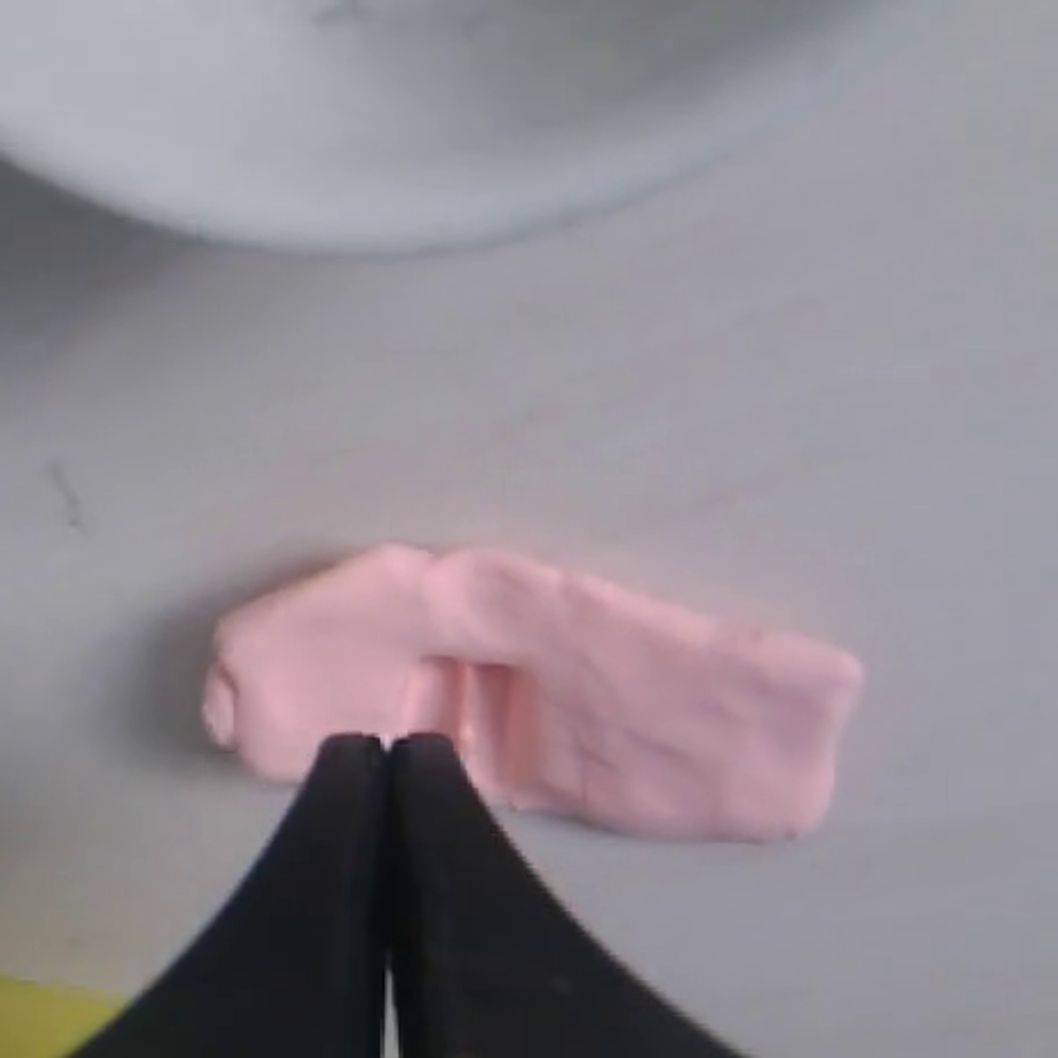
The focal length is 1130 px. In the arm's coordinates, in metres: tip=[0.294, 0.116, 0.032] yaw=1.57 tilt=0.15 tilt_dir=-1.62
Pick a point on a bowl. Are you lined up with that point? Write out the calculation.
Bowl: at (285, 124)
Going straight down, the gripper lands at: (426, 660)
Gap right in the picture: about -0.014 m
Gap up in the picture: about 0.069 m
Picture right, in the arm's axes = (cos(yaw), sin(yaw)) = (cos(1.57), sin(1.57)) = (0.001, 1.000)
Picture up, in the arm's axes = (-sin(yaw), cos(yaw)) = (-1.000, 0.001)
Move = gap right * picture right + gap up * picture up = -0.014 * (0.001, 1.000) + 0.069 * (-1.000, 0.001) = (-0.069, -0.014) m
New position = tip + move = (0.294, 0.116) + (-0.069, -0.014) = (0.225, 0.102) m
Length of the move = sqrt((-0.069)^2 + (-0.014)^2) = 0.070 m
Lined up (within 0.02 m)? 0.070 >= 0.02, so no
